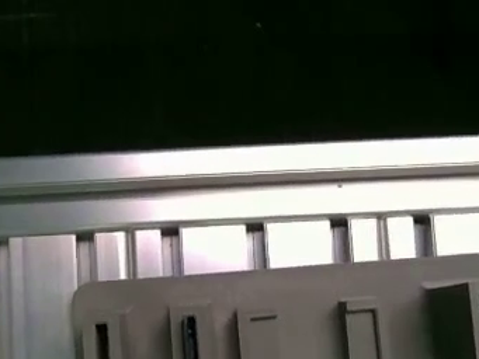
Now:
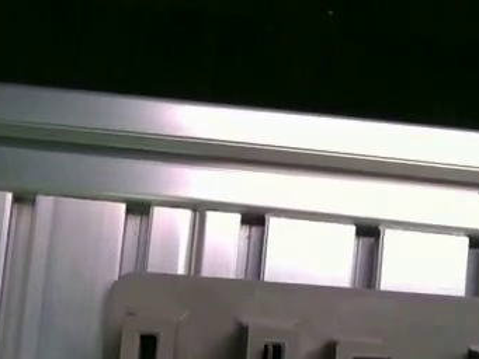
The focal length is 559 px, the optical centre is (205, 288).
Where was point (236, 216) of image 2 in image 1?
[157, 231]
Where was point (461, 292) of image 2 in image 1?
[330, 260]
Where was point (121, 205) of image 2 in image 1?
[72, 236]
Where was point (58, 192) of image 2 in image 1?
[24, 234]
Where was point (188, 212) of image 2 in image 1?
[122, 233]
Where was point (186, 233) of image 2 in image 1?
[122, 249]
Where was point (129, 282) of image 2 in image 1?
[85, 291]
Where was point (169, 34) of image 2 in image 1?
[110, 67]
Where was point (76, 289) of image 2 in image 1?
[47, 302]
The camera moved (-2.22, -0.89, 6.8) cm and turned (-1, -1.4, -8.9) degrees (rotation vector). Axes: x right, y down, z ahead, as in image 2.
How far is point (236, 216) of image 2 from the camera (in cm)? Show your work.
Match in image 1: (157, 231)
Lens distortion: small
With the camera's turn undone = (157, 231) rotated by (1, 1.4, 8.9) degrees = (181, 216)
Disparity in x = 181 - 236 = -55 px
Pixels from centre = 181 - 205 = -24 px
Depth = (focal length * move right - pixels from centre * move ahead) / disparity = (559 * (-2.22) - (-24) * 6.8) / (-55) = (-1240.98 - (-163.2)) / (-55) = -1077.78 / (-55) = 19.6 cm
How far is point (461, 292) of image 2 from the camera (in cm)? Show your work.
Match in image 1: (330, 260)
Lens distortion: small
With the camera's turn undone = (330, 260) rotated by (1, 1.4, 8.9) degrees = (348, 271)
Disparity in x = 348 - 461 = -113 px
Pixels from centre = 348 - 205 = 143 px
Depth = (focal length * move right - pixels from centre * move ahead) / disparity = (559 * (-2.22) - 143 * 6.8) / (-113) = (-1240.98 - 972.4) / (-113) = -2213.38 / (-113) = 19.6 cm
